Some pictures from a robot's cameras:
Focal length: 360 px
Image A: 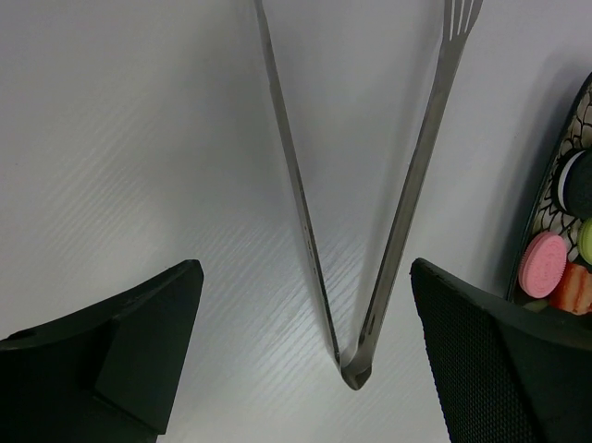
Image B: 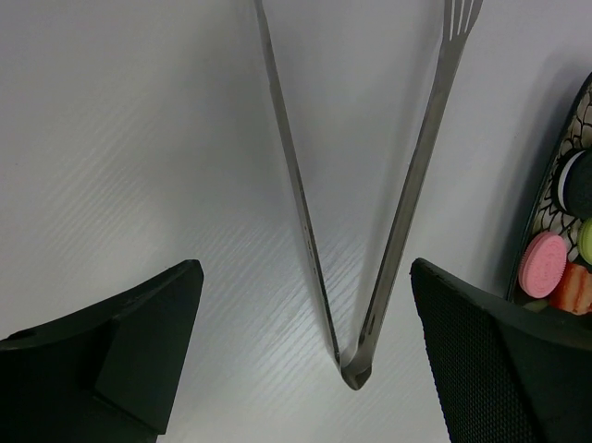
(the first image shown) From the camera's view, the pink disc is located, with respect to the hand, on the right.
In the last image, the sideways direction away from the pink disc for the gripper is left.
